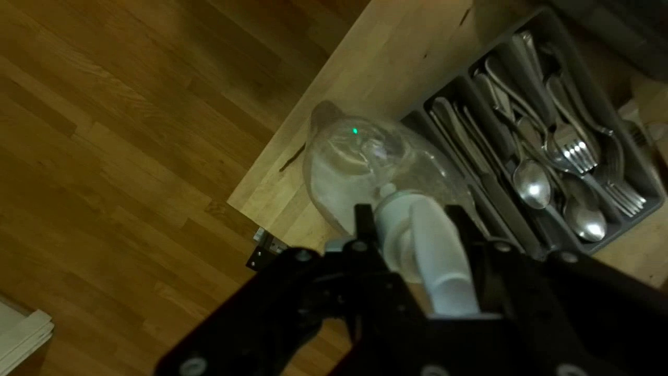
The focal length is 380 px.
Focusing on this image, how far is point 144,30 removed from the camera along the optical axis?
1.307 meters

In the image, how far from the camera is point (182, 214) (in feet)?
4.845

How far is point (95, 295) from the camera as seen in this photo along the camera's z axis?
1.548 m

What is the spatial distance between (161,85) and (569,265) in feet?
4.827

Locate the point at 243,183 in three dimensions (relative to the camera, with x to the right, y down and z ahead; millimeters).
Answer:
(-126, -8, 518)

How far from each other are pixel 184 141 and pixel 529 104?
122.4 cm

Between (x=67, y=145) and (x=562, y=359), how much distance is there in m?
1.688

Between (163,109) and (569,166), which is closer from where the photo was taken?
(569,166)

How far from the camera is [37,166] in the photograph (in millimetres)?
1414

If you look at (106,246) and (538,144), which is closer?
(538,144)

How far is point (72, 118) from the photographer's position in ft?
4.512

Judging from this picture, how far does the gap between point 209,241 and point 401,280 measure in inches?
59.39

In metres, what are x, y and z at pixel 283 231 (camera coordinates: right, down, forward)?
(-0.075, 0.058, 0.534)

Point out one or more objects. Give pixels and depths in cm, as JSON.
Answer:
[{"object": "grey cutlery tray", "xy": [613, 227], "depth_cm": 51.1}]

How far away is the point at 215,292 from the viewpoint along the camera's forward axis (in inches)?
61.33

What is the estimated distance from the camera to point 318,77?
0.490 meters

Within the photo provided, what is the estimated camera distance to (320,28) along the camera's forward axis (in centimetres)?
132.4

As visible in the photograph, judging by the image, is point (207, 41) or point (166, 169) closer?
point (207, 41)
